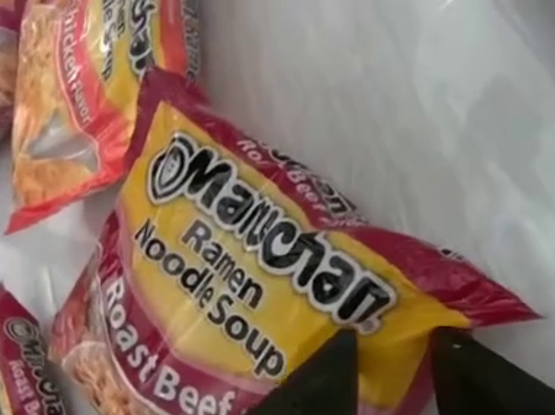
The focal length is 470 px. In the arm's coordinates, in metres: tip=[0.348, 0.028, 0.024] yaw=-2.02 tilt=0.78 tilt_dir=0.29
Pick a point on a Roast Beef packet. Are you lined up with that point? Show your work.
Roast Beef packet: pixel (229, 342)
Going straight down, the gripper lands at: (392, 346)
Offset right in the picture ≈ -0.038 m
Offset up in the picture ≈ 0.001 m
Picture right, in the arm's axes = (cos(yaw), sin(yaw)) = (cos(-2.02), sin(-2.02)) = (-0.434, -0.901)
Picture up, in the arm's axes = (-sin(yaw), cos(yaw)) = (0.901, -0.434)
Move = offset right · picture right + offset up · picture up = -0.038 · (-0.434, -0.901) + 0.001 · (0.901, -0.434) = (0.017, 0.034) m
New position = tip + move = (0.348, 0.028) + (0.017, 0.034) = (0.365, 0.062) m
Length of the move = √(0.017² + 0.034²) = 0.038 m
Lined up (within 0.02 m)? 0.038 ≥ 0.02, so no
